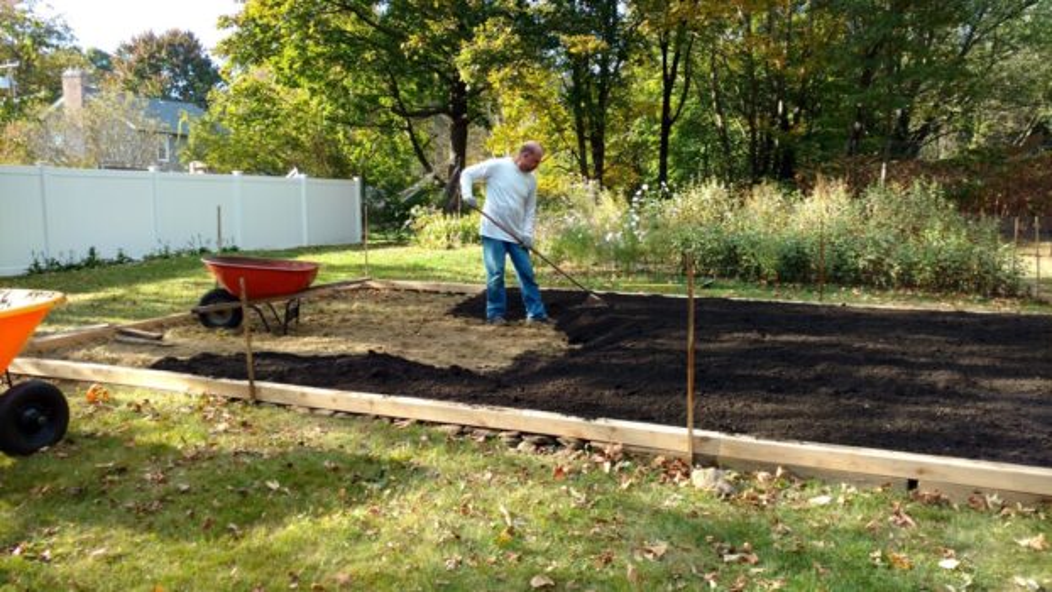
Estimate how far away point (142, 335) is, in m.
6.000
